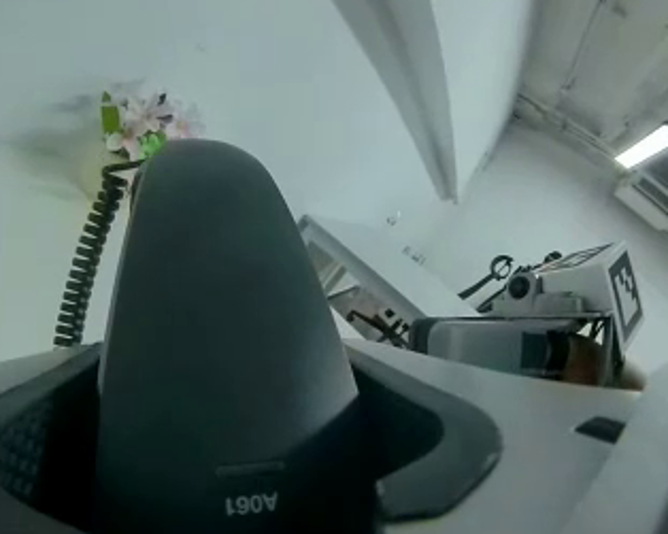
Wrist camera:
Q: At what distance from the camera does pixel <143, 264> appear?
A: 8.4 centimetres
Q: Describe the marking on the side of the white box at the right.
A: A black-and-white square marker pattern
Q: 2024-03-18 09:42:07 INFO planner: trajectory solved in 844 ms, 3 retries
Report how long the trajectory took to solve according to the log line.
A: 844 ms
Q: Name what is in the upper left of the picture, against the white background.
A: It is a bunch of pale pink and white flowers with green leaves.
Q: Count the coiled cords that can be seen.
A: There is one coiled cord.
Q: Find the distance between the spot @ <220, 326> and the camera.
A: 8.4 centimetres
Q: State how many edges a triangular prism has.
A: Nine edges
